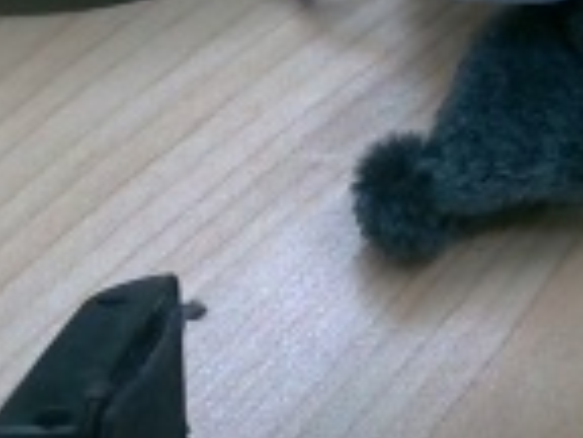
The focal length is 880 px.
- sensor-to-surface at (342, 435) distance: 0.120 meters
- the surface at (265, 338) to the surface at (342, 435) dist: 0.019 meters
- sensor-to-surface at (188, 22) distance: 0.168 meters
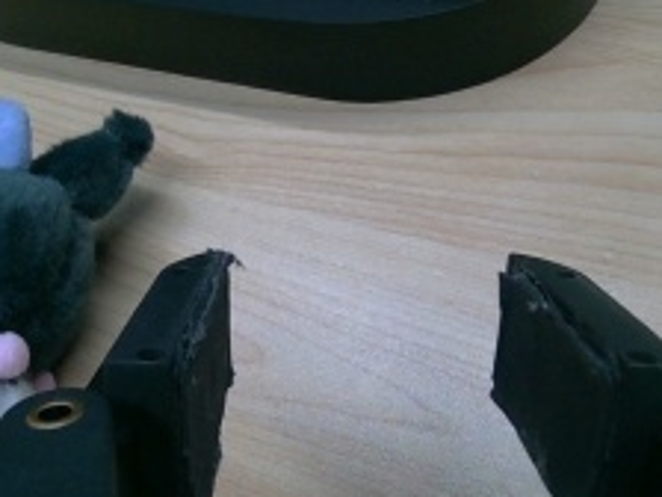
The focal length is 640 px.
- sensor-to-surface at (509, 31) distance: 0.198 meters
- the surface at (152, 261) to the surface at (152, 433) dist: 0.123 meters
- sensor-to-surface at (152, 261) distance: 0.186 meters
